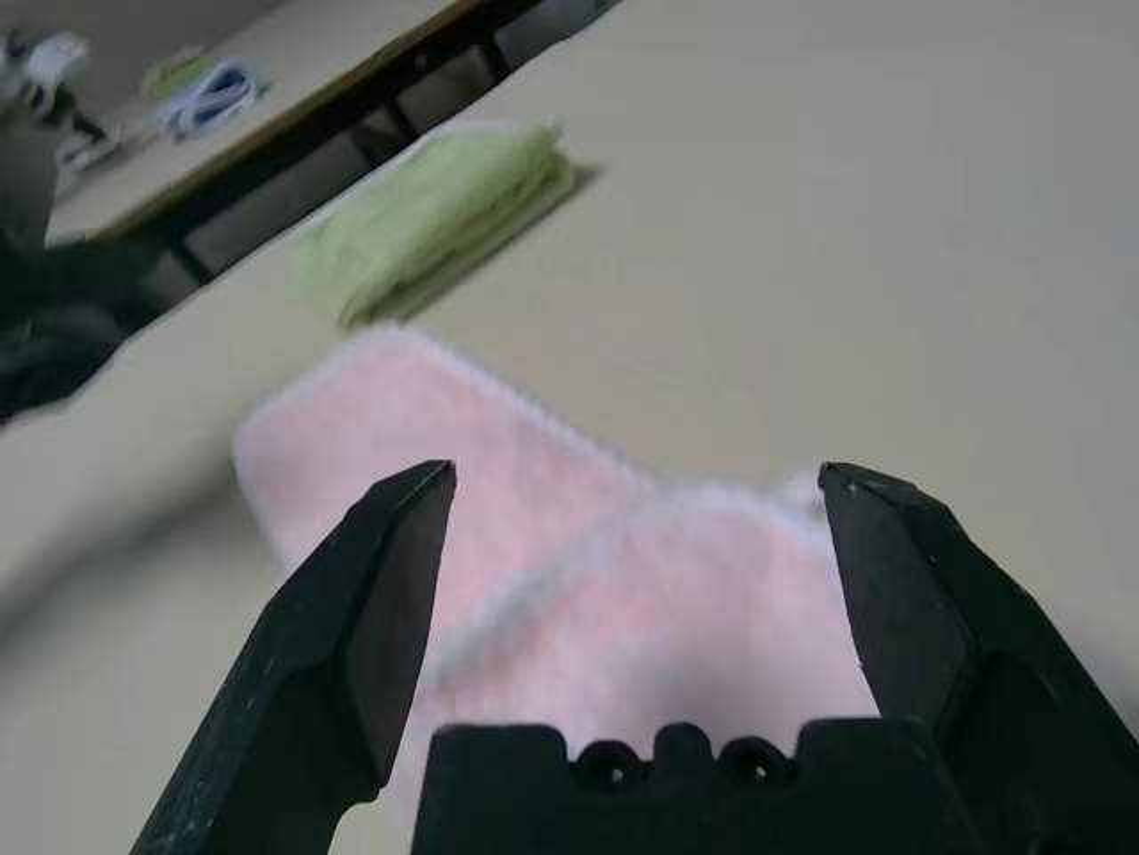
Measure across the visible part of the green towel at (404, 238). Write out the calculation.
Real size ≈ 17.4 cm
Opposite edges: (318, 304), (547, 129)
Apparent size = √((547 − 318)² + (304 − 129)²) = 288 px
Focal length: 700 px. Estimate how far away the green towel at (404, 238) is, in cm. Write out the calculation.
Distance from the camera = focal length × real size ÷ apparent size = 700 × 17.4 ÷ 288 = 42.3 cm
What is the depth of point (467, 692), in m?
0.210
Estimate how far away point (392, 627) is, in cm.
9.4
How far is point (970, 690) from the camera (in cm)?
7.8
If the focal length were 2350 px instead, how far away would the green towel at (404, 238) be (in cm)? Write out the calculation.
Distance from the camera = focal length × real size ÷ apparent size = 2350 × 17.4 ÷ 288 = 142.0 cm
